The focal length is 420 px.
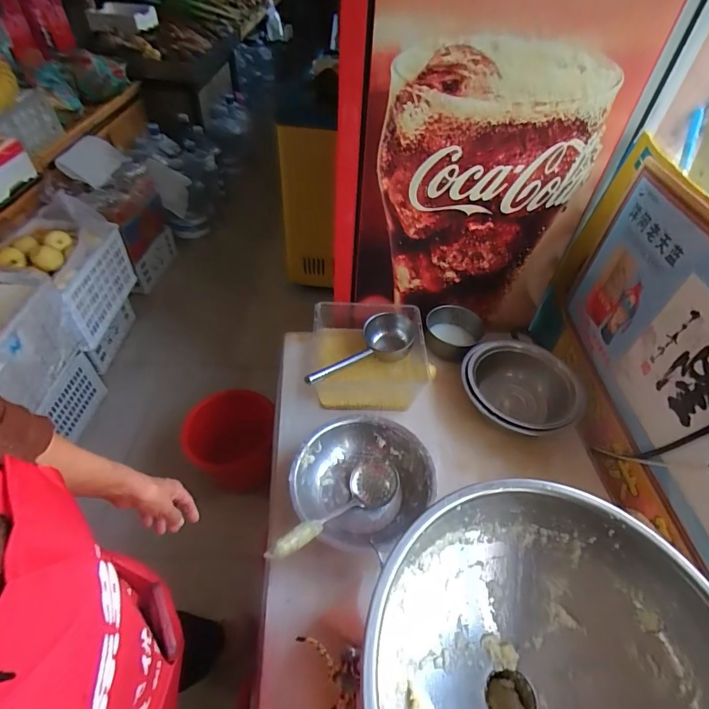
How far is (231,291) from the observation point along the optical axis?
2.293 m

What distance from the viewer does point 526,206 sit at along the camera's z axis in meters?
1.077

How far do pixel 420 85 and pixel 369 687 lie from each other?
39.78 inches

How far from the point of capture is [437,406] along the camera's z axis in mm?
1186

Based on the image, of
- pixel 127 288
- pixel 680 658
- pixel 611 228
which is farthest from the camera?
pixel 127 288

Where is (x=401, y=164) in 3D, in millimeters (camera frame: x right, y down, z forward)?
(117, -463, 1007)

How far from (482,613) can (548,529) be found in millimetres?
93

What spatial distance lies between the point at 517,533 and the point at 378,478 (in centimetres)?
61.7

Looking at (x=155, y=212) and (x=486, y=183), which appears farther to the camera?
(x=155, y=212)

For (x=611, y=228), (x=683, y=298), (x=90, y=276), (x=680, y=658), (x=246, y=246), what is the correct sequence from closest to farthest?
(x=680, y=658) < (x=683, y=298) < (x=611, y=228) < (x=90, y=276) < (x=246, y=246)

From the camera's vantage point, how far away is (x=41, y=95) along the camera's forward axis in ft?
6.051

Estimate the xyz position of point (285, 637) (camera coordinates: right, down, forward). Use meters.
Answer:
(-0.124, 0.518, 0.769)

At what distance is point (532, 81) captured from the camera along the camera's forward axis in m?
0.888

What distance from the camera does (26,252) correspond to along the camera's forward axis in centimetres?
155.1

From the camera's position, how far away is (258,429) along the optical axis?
1338 millimetres

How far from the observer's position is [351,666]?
0.366m

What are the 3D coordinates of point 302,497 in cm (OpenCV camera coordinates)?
(-11.1, 31.5, 92.2)

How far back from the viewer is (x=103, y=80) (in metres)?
2.148

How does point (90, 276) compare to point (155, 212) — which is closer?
point (90, 276)

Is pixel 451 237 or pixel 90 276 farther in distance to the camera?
pixel 90 276

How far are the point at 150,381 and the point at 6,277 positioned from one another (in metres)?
0.653

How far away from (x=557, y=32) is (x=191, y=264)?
2.083m

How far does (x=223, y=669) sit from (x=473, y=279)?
1258 millimetres
